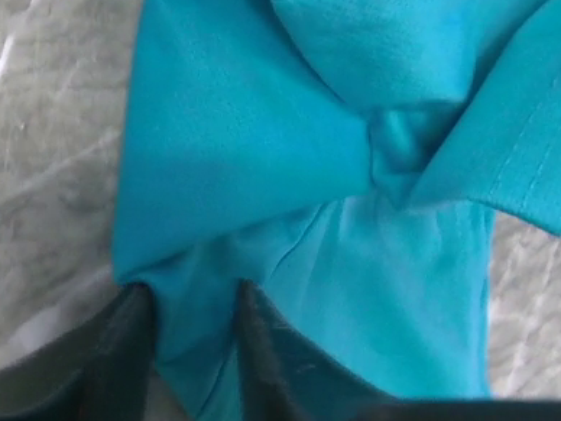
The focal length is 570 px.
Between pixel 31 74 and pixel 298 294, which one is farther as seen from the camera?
pixel 298 294

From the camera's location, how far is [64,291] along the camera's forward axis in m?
0.139

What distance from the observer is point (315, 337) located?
16.9 centimetres

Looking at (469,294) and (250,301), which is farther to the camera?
(469,294)

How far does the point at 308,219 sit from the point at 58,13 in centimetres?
8.5

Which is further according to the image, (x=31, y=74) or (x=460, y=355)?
(x=460, y=355)

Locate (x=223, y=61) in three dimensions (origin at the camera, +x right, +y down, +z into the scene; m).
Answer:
(-0.015, -0.038, 0.144)

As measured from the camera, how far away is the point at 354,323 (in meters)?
0.176

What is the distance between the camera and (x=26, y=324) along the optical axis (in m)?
0.134

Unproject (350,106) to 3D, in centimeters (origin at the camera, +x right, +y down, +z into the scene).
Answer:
(1.8, -2.8, 15.4)

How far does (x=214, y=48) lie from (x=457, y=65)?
0.059 metres

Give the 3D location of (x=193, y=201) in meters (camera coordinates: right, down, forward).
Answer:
(-0.022, -0.002, 0.142)

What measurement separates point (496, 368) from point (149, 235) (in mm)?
156

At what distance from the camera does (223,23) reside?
0.144 m

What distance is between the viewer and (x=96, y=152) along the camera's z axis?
0.142 m

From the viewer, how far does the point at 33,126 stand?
13.3 centimetres

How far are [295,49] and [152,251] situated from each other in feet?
0.210

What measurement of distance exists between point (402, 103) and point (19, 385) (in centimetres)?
11.1

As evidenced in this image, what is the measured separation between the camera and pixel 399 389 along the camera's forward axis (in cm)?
18.6

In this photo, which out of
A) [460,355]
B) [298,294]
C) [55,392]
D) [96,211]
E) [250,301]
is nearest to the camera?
[55,392]

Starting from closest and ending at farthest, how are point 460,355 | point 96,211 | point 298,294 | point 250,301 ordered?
point 250,301
point 96,211
point 298,294
point 460,355

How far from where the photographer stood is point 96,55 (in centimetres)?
14.0
